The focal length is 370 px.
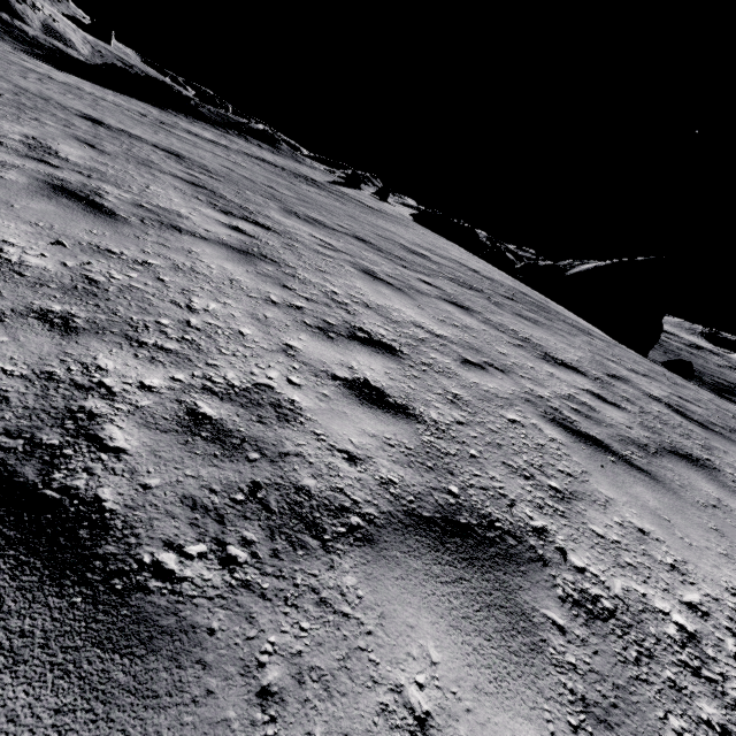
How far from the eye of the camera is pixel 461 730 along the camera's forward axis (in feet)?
3.60

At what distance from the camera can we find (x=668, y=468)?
3.79 metres

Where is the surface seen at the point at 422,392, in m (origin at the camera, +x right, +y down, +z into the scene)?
(0.45, 0.21, 3.06)

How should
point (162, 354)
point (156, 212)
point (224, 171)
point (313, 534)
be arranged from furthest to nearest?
1. point (224, 171)
2. point (156, 212)
3. point (162, 354)
4. point (313, 534)

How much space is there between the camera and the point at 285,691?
102cm

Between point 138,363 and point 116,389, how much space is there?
255 millimetres

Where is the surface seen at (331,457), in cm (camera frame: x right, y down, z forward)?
(-19, 47, 193)

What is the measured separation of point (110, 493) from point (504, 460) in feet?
7.54

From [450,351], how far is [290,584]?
3474 mm

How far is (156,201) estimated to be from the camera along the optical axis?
5.05m

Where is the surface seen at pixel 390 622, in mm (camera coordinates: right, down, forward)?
(79, 896, 1295)

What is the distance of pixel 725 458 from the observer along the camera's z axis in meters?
4.91

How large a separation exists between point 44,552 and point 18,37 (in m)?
53.1

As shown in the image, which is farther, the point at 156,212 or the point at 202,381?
the point at 156,212

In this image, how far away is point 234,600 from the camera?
1.16 meters

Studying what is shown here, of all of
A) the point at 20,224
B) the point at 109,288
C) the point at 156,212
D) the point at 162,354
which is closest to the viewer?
the point at 162,354

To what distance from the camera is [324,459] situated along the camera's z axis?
1.89 m

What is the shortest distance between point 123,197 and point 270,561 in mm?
5121

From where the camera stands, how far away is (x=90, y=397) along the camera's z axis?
1646 millimetres

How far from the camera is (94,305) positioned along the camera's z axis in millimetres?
2289

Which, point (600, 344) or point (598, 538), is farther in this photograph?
point (600, 344)

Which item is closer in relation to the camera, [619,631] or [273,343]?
[619,631]

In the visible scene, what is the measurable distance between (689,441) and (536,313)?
6.38 metres
